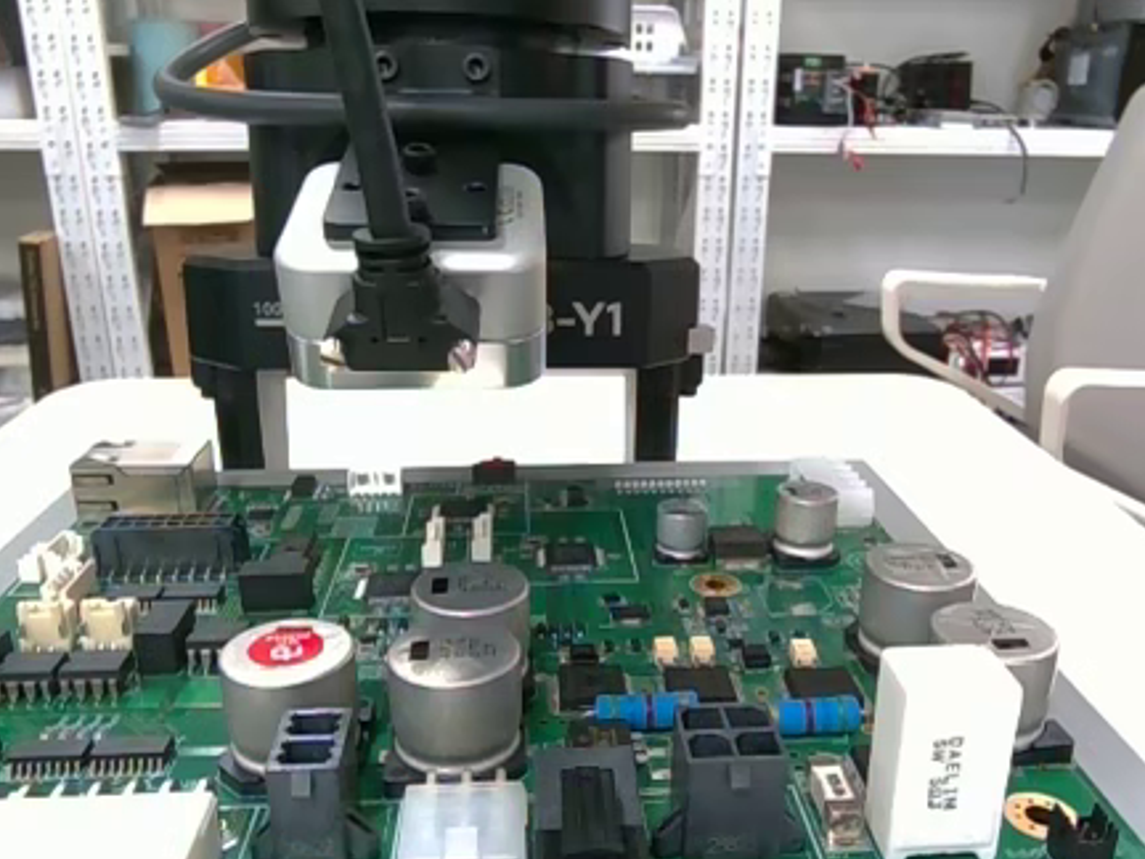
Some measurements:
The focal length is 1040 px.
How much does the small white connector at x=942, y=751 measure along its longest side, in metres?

0.027 m

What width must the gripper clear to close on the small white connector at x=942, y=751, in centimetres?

1.8 cm

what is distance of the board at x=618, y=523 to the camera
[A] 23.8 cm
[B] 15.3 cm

[A] 23.8 cm

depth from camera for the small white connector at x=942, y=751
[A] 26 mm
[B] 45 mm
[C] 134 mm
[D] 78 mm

[C] 134 mm

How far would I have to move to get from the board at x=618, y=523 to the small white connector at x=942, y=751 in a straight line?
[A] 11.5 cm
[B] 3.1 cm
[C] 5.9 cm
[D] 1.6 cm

[A] 11.5 cm

